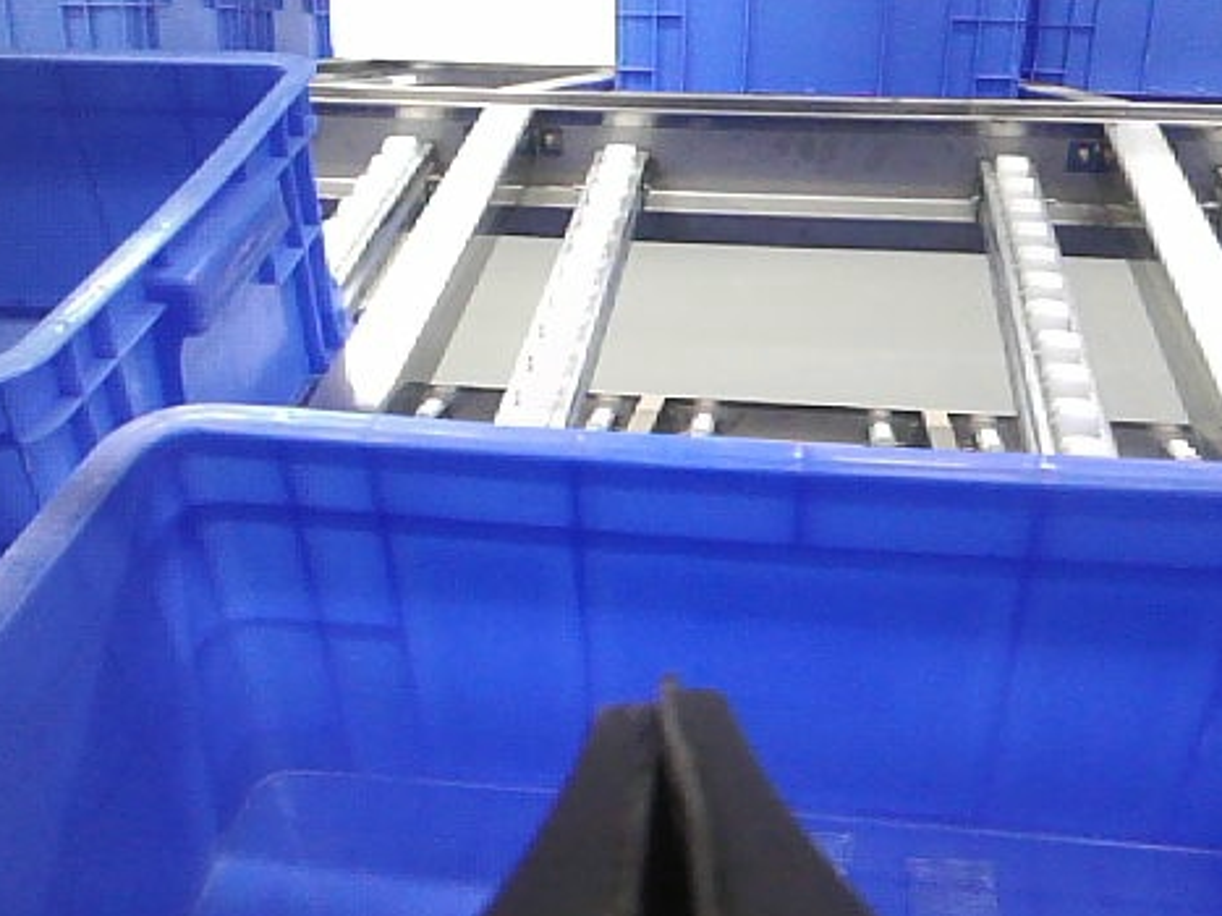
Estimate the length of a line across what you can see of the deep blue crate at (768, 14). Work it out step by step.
Real size ~ 42.5 cm
Opposite edges: (618, 12), (1023, 16)
Size in the image = sqrt((1023 - 618)**2 + (16 - 12)**2) = 405 px
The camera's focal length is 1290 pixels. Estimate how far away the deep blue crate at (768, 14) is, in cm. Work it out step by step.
Distance = focal length * real size / size in the image = 1290 * 42.5 / 405 = 135.4 cm
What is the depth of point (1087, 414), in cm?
70.0
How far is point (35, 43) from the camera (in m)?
1.461
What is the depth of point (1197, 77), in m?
1.657
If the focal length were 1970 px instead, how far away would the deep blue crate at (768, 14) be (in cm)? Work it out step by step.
Distance = focal length * real size / size in the image = 1970 * 42.5 / 405 = 206.7 cm
